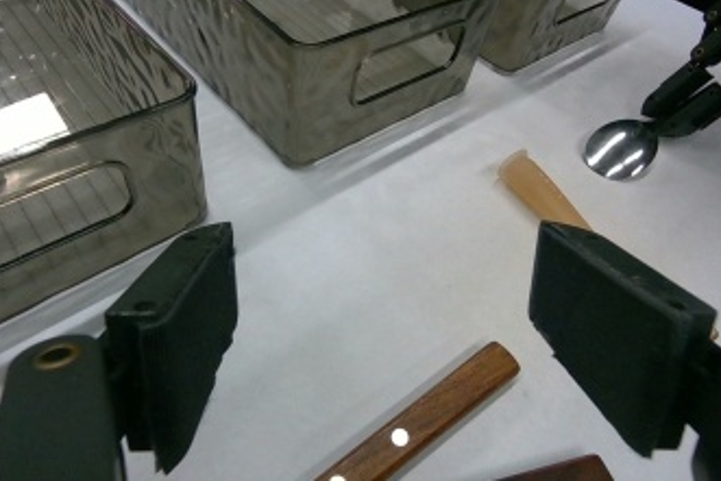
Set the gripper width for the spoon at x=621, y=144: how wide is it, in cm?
4.4 centimetres

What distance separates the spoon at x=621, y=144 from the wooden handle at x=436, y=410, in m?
0.220 metres

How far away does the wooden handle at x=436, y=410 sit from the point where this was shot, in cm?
17.9 centimetres

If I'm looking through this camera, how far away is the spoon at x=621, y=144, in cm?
29.8 centimetres

